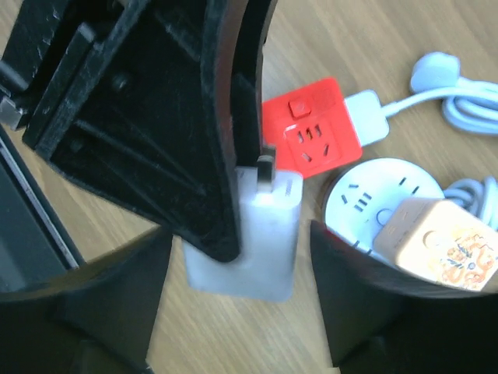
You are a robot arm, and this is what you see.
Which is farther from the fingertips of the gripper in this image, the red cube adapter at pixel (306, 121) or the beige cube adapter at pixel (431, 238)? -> The beige cube adapter
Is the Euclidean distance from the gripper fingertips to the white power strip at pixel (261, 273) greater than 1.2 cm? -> Yes
